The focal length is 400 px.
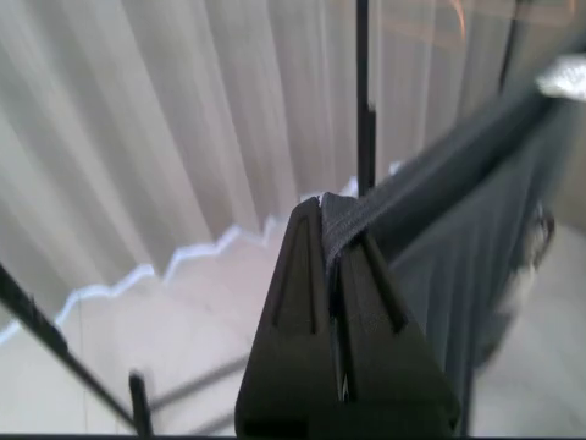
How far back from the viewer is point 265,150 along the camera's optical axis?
1451 millimetres

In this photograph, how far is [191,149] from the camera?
1.33 metres

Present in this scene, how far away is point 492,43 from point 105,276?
1796 mm

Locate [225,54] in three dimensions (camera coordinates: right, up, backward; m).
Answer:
(-0.205, 0.502, -1.199)

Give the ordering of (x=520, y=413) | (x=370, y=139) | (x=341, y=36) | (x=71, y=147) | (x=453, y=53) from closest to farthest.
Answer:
(x=370, y=139)
(x=520, y=413)
(x=71, y=147)
(x=341, y=36)
(x=453, y=53)

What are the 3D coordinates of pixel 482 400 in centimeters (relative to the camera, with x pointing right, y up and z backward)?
(50.9, -48.4, -105.6)

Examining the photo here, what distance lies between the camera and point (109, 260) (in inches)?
56.68

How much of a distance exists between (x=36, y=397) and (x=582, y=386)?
158.4cm

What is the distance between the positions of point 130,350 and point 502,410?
3.696ft

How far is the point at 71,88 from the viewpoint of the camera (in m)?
1.07

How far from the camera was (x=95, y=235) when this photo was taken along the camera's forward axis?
1359mm

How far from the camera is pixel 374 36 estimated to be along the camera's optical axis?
4.513ft

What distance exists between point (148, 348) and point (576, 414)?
1.24 m

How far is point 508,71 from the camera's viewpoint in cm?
153.2

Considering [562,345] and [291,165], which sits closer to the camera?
[562,345]

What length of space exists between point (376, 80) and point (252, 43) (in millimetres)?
515

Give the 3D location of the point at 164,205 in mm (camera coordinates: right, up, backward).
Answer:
(-466, 50, -1433)

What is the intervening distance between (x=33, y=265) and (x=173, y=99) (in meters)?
0.74

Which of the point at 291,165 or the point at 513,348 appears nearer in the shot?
the point at 513,348

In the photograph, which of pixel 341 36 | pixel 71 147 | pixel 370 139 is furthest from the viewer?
pixel 341 36

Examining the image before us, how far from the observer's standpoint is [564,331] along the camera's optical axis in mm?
1172

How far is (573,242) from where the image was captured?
55.88 inches

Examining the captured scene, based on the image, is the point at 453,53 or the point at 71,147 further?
the point at 453,53
